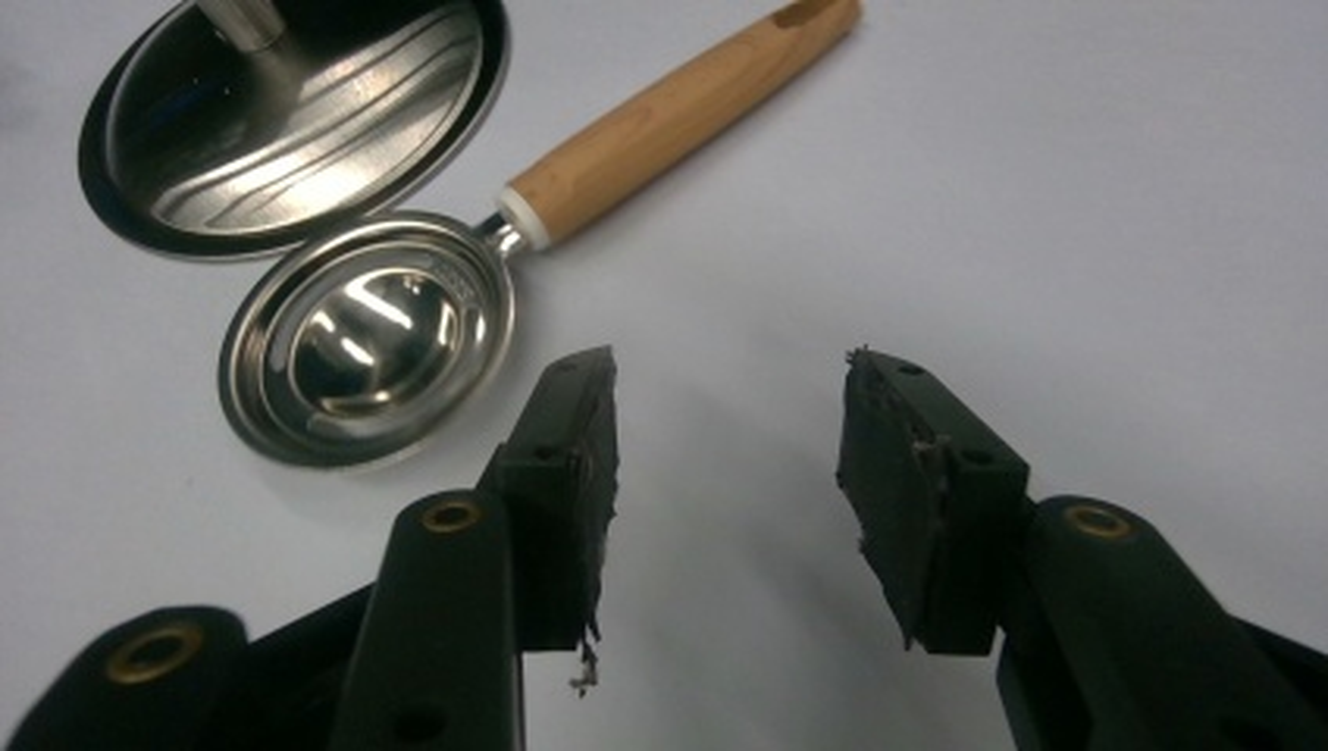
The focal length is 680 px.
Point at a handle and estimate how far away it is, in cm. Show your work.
Location: (665, 120)
Edge pixels: (662, 81), (704, 143)
Span in the image = √((704 - 662)² + (143 - 81)²) = 75 px
Physical span ≈ 2.0 cm
Depth = focal length × physical span / span in the image = 680 × 2.0 / 75 = 18.1 cm
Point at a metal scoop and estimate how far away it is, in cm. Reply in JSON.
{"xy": [371, 326], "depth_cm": 16.9}
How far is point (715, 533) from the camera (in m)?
0.15
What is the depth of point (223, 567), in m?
0.16
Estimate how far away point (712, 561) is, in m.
0.15
